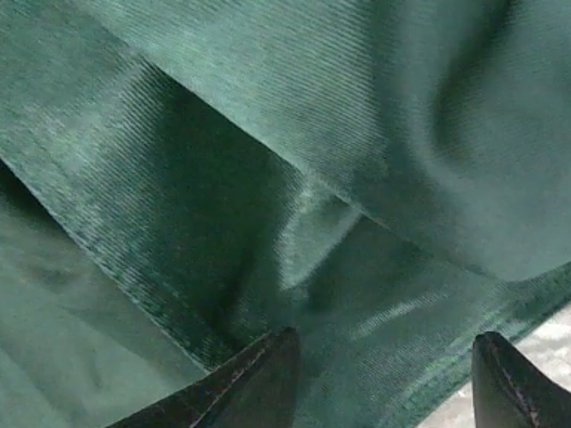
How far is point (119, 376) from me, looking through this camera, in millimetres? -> 188 mm or so.
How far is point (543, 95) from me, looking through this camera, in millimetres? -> 111 mm or so.
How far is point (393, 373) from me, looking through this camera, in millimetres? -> 156 mm or so.
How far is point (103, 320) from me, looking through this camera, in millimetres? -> 169 mm or so.
